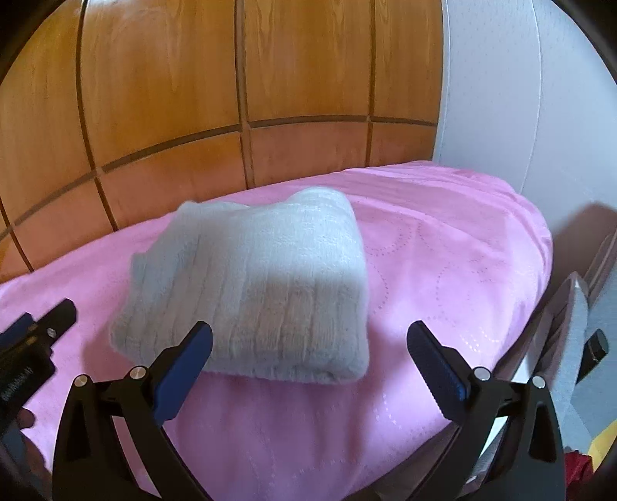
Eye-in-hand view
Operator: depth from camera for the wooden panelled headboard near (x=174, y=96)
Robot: 0.37 metres
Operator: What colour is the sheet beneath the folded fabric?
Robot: The sheet is pink.
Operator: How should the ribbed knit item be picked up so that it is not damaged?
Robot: Gently, without snagging the knit.
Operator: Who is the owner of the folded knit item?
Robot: The photo cannot show its owner.
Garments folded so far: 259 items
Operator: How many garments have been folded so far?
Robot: 259 items
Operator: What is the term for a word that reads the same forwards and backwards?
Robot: Such a word is called a palindrome.
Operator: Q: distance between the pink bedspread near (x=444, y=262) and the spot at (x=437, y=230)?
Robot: 0.09 metres
